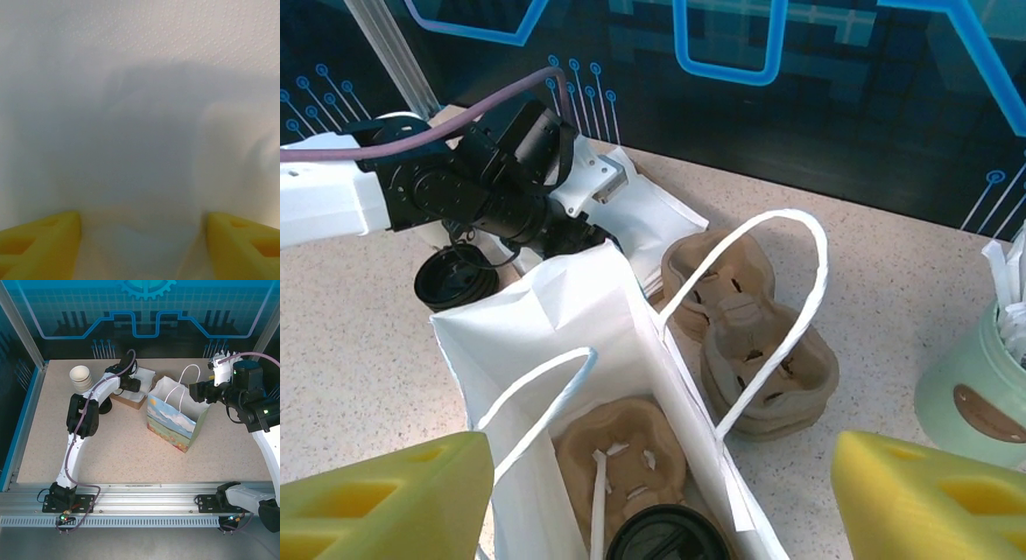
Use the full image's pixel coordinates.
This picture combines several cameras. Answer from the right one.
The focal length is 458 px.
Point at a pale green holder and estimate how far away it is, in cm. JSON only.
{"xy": [979, 391], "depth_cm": 35.1}
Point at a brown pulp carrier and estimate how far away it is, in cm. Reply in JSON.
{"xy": [624, 450], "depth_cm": 45.3}
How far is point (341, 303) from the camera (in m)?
0.605
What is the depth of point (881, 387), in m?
0.469
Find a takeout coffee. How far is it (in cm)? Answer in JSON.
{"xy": [670, 539], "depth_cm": 32.0}
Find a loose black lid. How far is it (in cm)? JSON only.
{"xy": [454, 278], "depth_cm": 56.3}
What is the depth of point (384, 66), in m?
0.803
